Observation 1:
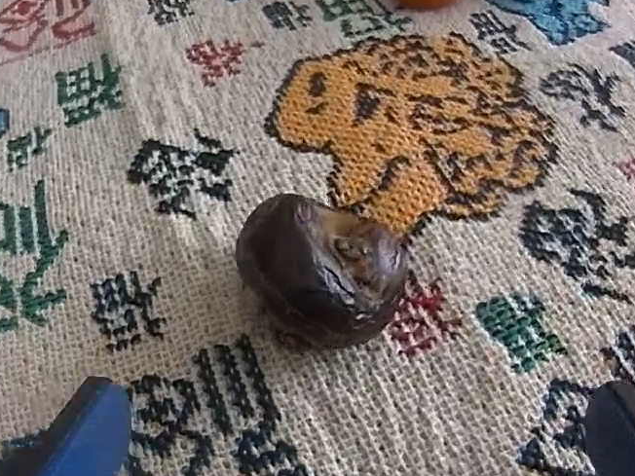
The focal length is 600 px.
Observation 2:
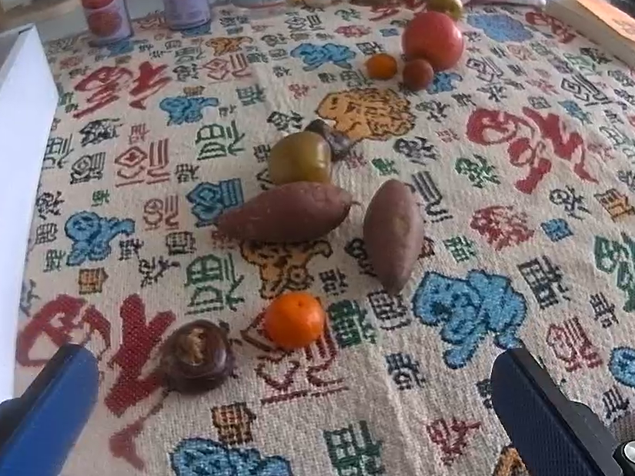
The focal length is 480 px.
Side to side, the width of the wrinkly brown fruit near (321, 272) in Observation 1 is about 4 centimeters.
